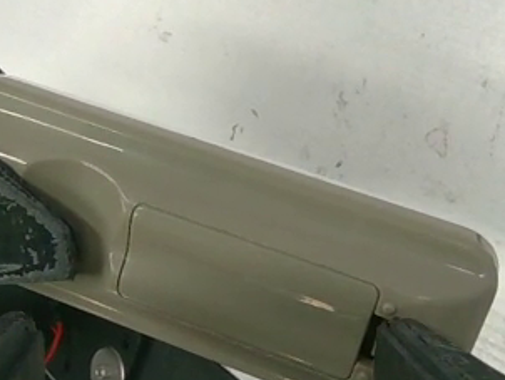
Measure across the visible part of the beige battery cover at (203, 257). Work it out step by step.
Real size: about 4.4 cm
Opposite edges: (174, 343), (238, 154)
Size in pixels = sqrt((238 - 174)^2 + (343 - 154)^2) = 200 px
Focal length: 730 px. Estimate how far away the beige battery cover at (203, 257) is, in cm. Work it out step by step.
Distance = focal length * real size / size in pixels = 730 * 4.4 / 200 = 16.1 cm
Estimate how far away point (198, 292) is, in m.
0.157
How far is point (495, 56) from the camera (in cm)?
28.6
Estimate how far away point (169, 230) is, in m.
0.156
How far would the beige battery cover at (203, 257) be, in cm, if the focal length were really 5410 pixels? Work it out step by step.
Distance = focal length * real size / size in pixels = 5410 * 4.4 / 200 = 119.0 cm
